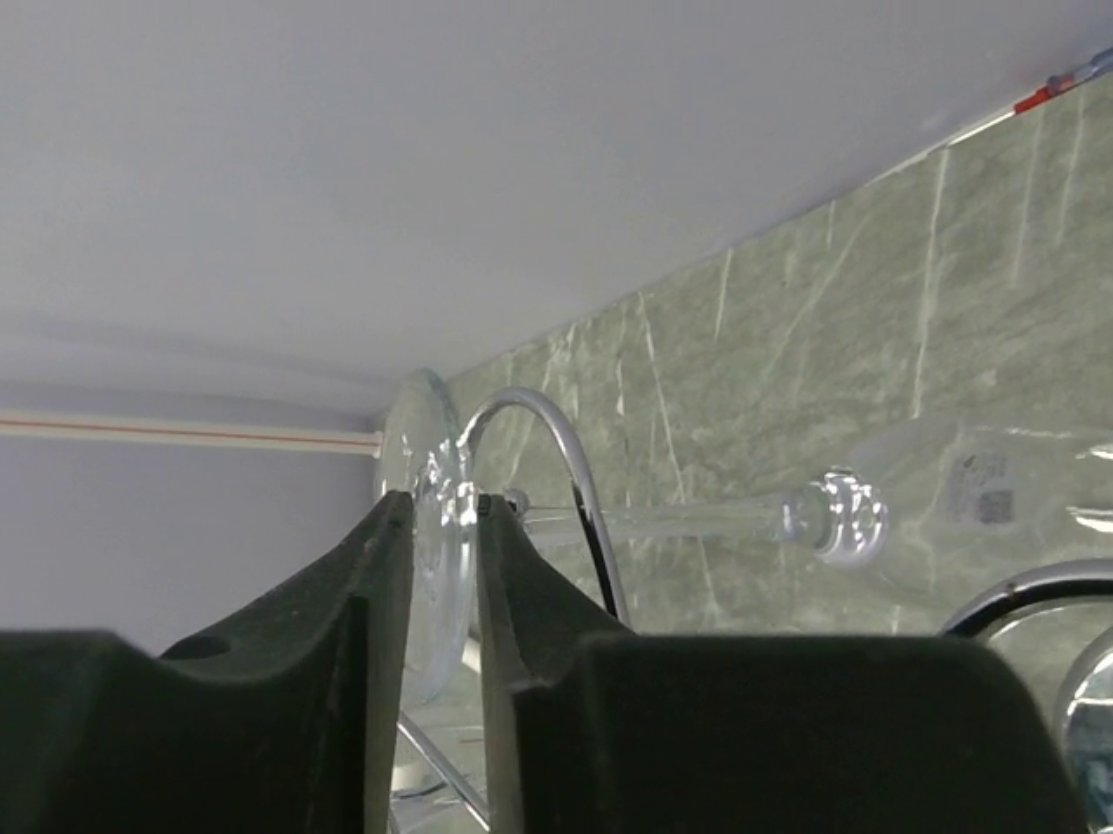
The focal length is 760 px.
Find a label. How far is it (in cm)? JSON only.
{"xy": [978, 485], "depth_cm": 38.4}
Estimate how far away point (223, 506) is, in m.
0.963
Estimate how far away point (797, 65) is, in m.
0.357
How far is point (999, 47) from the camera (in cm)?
35.0
